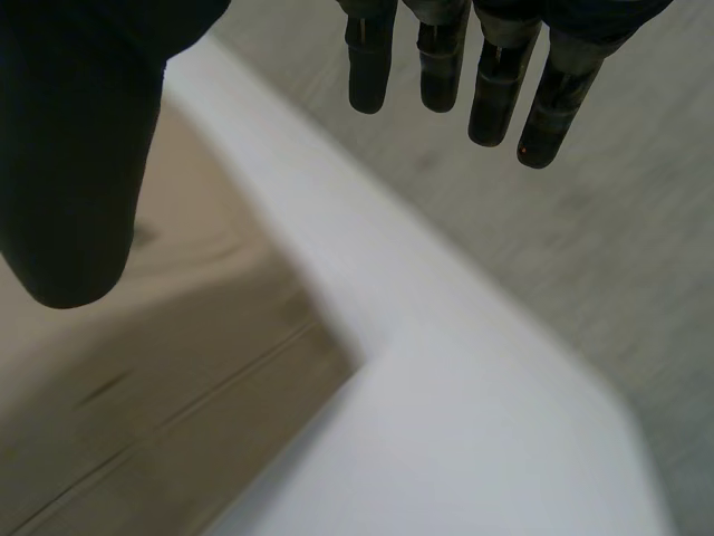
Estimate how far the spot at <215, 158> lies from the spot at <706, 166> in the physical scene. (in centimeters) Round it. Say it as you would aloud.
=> Fifty-five centimetres
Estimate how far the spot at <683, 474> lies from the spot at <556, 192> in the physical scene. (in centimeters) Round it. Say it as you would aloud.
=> Forty-three centimetres
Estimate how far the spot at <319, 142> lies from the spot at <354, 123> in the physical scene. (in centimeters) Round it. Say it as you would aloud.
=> Six centimetres
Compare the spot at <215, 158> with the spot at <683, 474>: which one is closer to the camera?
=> The spot at <215, 158>
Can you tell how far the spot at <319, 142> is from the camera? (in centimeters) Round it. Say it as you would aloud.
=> Sixty-four centimetres
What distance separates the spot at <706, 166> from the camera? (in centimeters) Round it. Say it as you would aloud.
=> Fifty centimetres
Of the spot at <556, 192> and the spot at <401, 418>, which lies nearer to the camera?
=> The spot at <401, 418>
